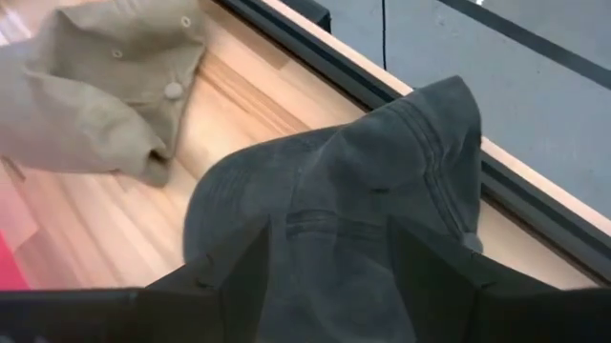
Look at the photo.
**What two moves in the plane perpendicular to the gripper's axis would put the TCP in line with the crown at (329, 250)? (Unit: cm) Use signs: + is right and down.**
0.4, 4.4

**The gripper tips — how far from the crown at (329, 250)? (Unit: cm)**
6.6

